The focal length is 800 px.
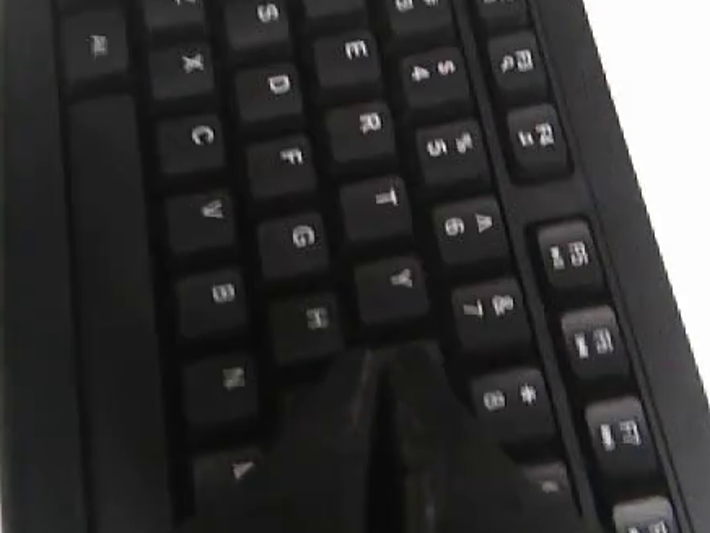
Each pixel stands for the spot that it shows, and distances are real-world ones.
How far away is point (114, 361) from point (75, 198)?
39 millimetres

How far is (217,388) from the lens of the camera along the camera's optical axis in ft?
0.544

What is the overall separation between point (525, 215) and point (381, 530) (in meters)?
0.086

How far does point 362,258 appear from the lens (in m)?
0.172

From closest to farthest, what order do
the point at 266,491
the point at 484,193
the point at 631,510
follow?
the point at 266,491, the point at 631,510, the point at 484,193

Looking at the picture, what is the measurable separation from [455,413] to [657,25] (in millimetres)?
148

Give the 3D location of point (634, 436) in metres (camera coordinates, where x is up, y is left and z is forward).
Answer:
(-0.033, -0.054, 0.157)

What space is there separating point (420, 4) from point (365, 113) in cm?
3.1

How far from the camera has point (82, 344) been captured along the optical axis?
6.81 inches

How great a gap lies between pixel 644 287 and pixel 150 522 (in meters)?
0.110

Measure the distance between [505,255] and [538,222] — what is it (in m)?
0.011

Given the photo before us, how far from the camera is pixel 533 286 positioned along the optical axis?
0.169 metres

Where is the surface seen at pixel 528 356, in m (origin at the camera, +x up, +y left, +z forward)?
(-0.018, -0.035, 0.164)

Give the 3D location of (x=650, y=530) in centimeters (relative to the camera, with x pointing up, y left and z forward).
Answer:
(-4.9, -5.5, 15.3)

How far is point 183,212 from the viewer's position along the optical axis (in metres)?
0.176

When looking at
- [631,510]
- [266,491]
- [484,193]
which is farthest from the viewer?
[484,193]

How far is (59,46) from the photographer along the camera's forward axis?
7.62 inches

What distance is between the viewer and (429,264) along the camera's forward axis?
0.171 metres

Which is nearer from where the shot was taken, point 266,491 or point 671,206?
point 266,491

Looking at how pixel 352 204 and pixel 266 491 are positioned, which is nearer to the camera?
pixel 266 491

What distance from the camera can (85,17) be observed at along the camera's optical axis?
0.192 metres

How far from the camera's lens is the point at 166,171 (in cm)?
17.9

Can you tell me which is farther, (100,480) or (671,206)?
(671,206)
